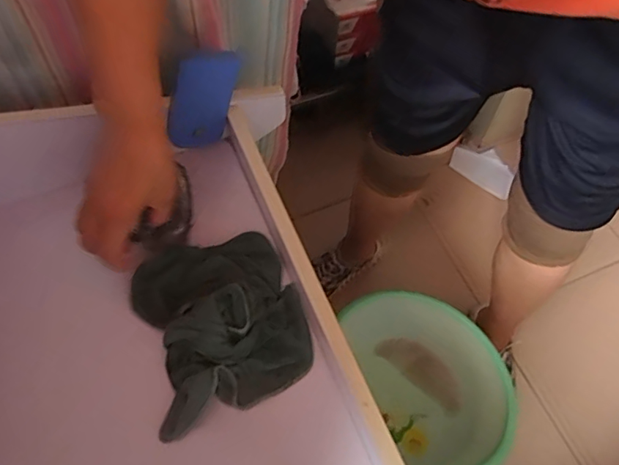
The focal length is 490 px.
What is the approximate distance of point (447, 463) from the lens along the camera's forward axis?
28.25 inches

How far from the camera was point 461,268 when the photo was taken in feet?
3.702

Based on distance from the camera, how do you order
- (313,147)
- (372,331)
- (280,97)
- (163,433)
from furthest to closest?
1. (313,147)
2. (372,331)
3. (280,97)
4. (163,433)

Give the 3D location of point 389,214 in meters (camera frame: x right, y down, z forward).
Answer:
(0.145, -0.033, 0.896)

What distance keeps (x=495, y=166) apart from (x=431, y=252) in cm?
30.8

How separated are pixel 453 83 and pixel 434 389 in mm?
472

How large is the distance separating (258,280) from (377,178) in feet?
1.279

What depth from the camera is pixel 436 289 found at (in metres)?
1.130

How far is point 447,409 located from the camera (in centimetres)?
76.5

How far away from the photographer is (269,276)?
0.489 meters

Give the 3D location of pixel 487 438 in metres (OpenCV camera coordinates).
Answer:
(0.262, 0.303, 0.726)

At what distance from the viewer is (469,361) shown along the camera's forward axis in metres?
0.803

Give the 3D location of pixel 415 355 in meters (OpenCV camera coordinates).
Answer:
(0.176, 0.204, 0.817)

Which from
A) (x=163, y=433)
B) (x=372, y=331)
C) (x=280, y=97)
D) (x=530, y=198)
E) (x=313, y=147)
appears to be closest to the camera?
(x=163, y=433)

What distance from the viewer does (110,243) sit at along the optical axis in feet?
1.386

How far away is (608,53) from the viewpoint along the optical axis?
0.468 meters

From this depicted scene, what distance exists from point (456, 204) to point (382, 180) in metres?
0.442

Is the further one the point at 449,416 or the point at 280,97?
the point at 449,416

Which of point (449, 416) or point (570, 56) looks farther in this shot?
point (449, 416)

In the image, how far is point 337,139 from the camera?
119.6 centimetres

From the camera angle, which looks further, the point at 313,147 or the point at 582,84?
the point at 313,147

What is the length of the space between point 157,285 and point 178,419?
12.7cm

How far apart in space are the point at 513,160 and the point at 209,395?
108.8 cm
